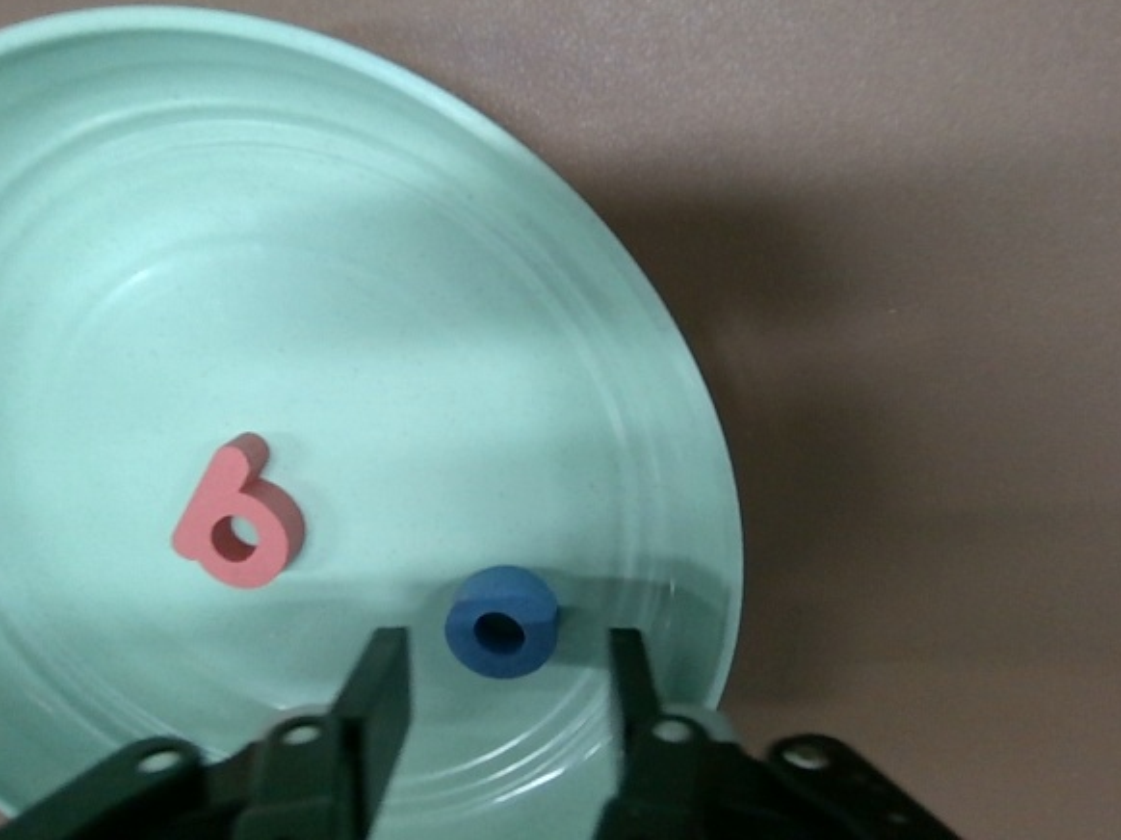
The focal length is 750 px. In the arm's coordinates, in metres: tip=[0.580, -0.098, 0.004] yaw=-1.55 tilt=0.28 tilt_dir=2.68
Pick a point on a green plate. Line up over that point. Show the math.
Green plate: pixel (104, 222)
Going straight down, the gripper lands at: (506, 668)
Error right in the image ≈ -0.075 m
Error up in the image ≈ 0.098 m
Image right, in the arm's axes = (cos(yaw), sin(yaw)) = (cos(-1.55), sin(-1.55)) = (0.021, -1.000)
Image up, in the arm's axes = (-sin(yaw), cos(yaw)) = (1.000, 0.021)
Move = error right * image right + error up * image up = -0.075 * (0.021, -1.000) + 0.098 * (1.000, 0.021) = (0.096, 0.077) m
Goal = tip + move = (0.580, -0.098) + (0.096, 0.077) = (0.676, -0.021) m
Distance to move = sqrt(0.096^2 + 0.077^2) = 0.123 m
Lined up before the move (within 0.02 m)? 0.123 >= 0.02, so no
